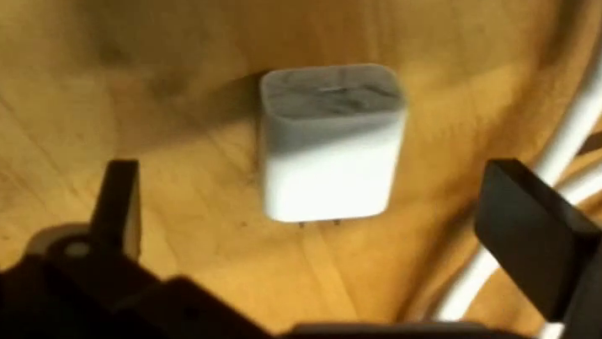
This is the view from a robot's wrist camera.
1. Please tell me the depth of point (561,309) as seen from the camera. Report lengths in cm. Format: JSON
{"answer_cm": 14.1}
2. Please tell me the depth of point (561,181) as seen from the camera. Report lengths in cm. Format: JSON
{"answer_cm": 23.3}
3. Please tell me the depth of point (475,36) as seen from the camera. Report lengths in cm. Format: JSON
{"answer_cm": 19.7}
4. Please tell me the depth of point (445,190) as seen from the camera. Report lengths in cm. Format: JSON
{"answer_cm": 24.1}
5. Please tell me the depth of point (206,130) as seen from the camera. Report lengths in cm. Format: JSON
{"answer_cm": 20.3}
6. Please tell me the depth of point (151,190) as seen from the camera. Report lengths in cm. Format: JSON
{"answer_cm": 21.7}
